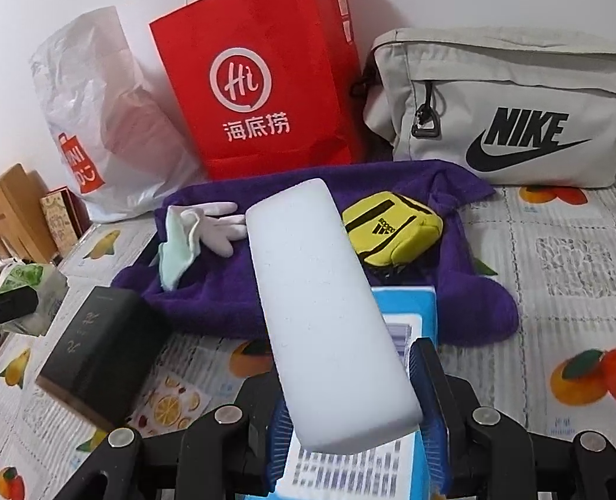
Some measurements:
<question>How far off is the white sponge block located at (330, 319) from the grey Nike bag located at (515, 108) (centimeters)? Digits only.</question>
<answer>34</answer>
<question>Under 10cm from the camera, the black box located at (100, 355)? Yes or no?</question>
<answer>No.</answer>
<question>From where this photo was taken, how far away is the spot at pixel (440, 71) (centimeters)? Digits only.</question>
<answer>33</answer>
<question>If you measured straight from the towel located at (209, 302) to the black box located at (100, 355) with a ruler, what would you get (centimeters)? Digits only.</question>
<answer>11</answer>
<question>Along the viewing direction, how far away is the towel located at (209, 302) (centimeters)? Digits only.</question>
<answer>29</answer>
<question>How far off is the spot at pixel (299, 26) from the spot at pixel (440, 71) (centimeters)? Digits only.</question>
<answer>16</answer>
